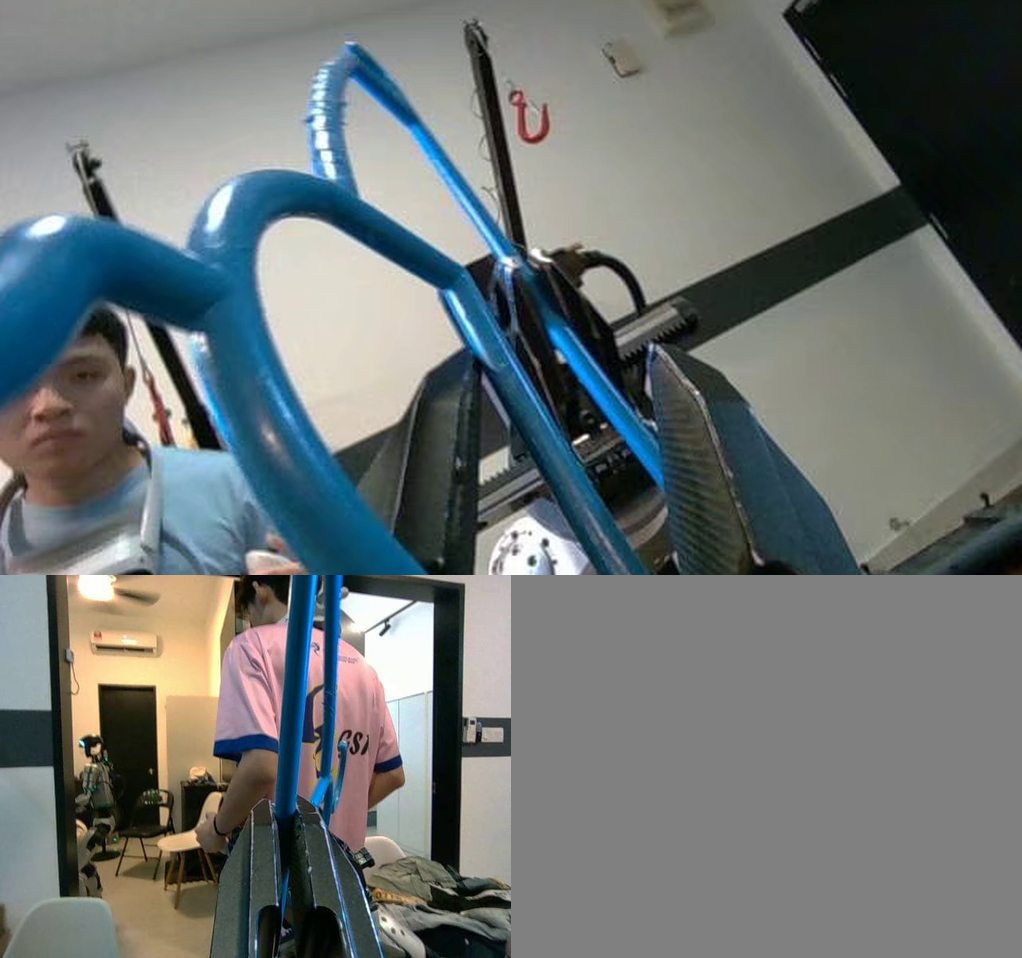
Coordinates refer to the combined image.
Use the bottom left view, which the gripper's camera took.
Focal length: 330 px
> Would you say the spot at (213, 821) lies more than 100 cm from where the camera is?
Nope.
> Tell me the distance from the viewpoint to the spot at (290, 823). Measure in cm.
Approx. 9.2 cm.
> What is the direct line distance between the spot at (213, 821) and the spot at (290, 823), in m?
Approx. 0.710 m.
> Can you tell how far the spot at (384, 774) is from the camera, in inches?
Approx. 35.4 in.
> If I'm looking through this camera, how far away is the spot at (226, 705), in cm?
Approx. 75.7 cm.
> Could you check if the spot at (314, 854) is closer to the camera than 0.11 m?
Yep.
